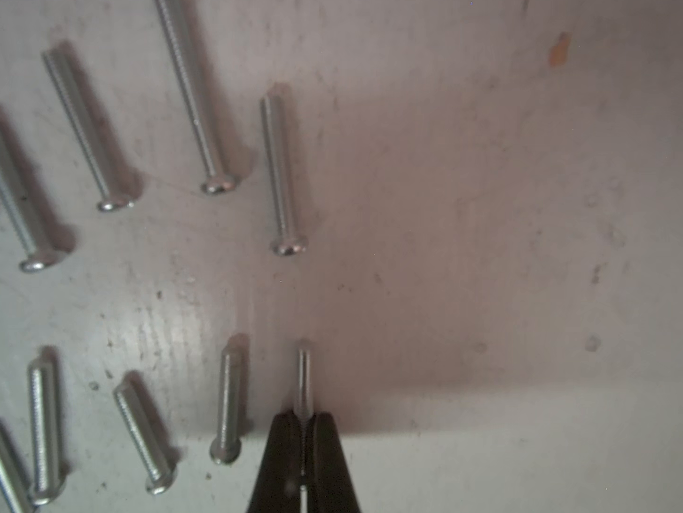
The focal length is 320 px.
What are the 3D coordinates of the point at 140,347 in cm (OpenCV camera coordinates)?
(-5.6, 2.4, 8.3)

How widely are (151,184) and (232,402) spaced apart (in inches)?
2.40

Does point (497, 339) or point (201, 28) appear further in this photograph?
point (497, 339)

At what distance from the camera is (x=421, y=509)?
0.381ft

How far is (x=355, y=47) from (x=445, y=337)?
75 millimetres

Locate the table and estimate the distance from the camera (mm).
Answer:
(508, 215), 87 mm

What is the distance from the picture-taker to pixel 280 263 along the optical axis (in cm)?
8.2

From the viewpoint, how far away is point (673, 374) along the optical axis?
0.364ft

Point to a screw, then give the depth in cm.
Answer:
(303, 377), 9.1 cm

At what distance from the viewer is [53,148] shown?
0.07 m

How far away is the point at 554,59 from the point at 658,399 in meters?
0.11

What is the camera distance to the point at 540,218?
0.290 ft

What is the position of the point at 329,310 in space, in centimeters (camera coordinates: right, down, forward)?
(-0.4, 1.4, 8.8)

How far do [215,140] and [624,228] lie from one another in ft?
0.36

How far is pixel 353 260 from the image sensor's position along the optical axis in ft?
0.28

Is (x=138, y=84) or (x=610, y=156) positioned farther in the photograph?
(x=610, y=156)

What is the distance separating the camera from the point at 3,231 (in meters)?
0.07

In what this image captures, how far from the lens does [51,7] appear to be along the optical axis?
5.9 cm

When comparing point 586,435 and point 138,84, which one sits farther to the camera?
point 586,435
